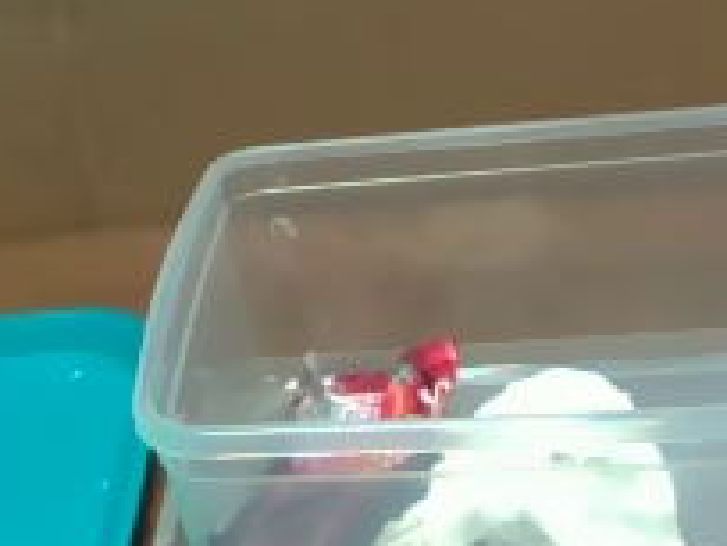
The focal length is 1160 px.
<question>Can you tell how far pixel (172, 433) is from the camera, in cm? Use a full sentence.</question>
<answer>The distance from the camera to pixel (172, 433) is 27.2cm.</answer>
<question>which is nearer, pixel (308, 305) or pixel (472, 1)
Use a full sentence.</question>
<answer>Of pixel (472, 1) and pixel (308, 305), the one nearer the lens is pixel (308, 305).</answer>
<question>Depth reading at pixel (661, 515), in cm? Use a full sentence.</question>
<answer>The image puts pixel (661, 515) at a depth of 31.4cm.</answer>
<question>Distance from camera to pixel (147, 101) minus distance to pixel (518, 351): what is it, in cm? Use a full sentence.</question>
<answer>The offset in depth of pixel (147, 101) relative to pixel (518, 351) is 14.5cm.</answer>
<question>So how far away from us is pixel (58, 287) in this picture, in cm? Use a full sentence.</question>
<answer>Measured from the camera, pixel (58, 287) is 58.4cm away.</answer>
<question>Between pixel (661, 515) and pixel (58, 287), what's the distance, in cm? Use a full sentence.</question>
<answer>Pixel (661, 515) and pixel (58, 287) are 36.2cm apart.</answer>
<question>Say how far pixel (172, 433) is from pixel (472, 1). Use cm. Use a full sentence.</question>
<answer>The distance separating pixel (172, 433) and pixel (472, 1) is roughly 37.9cm.</answer>
